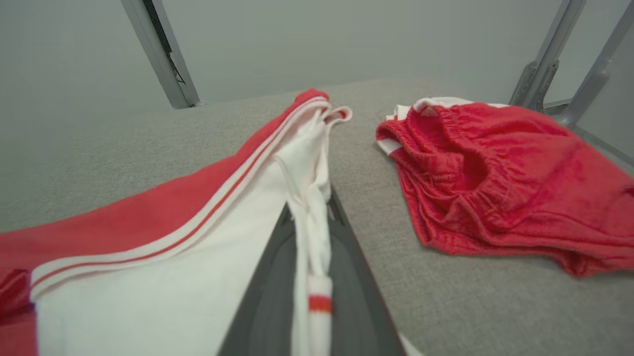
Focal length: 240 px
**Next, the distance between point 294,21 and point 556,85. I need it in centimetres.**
85.5 centimetres

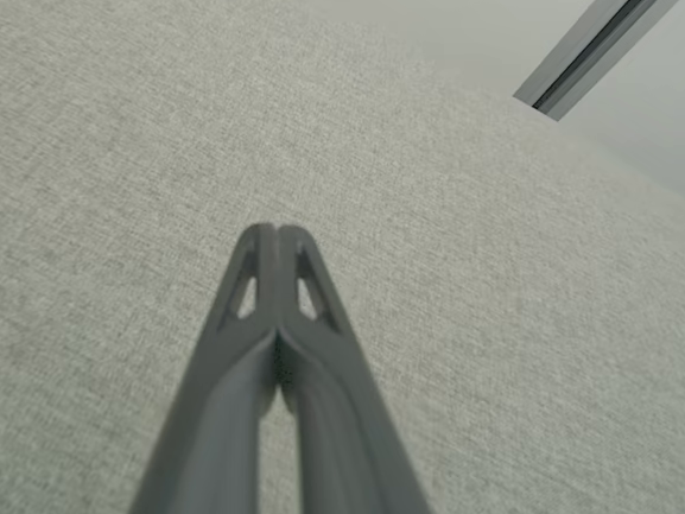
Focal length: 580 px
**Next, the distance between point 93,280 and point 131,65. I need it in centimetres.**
10.5 centimetres

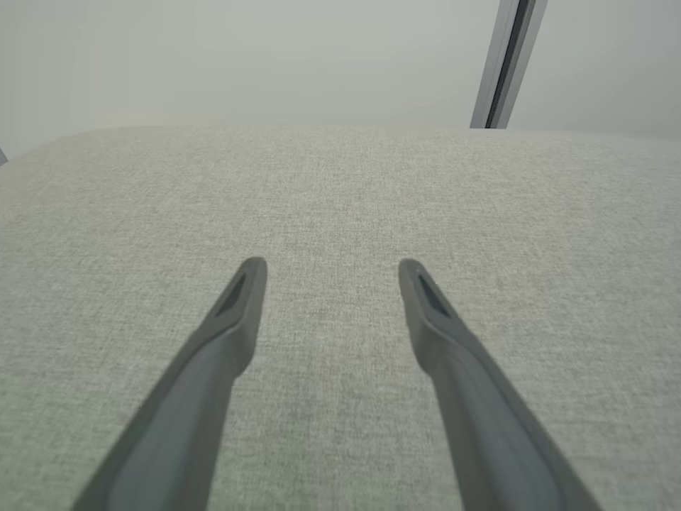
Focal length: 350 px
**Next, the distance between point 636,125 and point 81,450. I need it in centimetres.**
85.9 centimetres

